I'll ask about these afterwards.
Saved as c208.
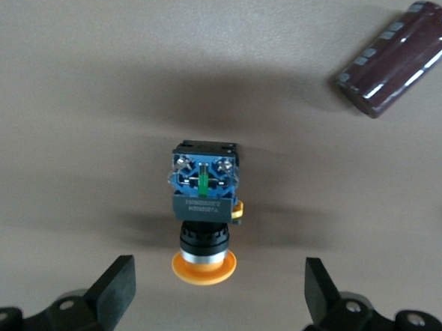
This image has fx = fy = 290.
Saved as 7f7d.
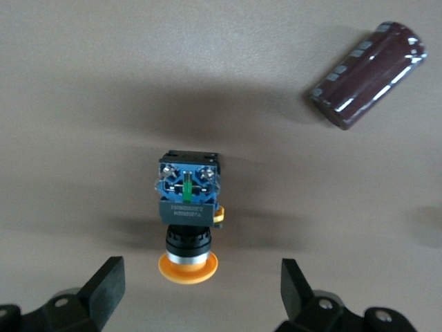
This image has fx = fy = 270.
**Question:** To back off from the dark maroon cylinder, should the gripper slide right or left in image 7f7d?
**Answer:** left

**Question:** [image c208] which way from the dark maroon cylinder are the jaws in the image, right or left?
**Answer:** left

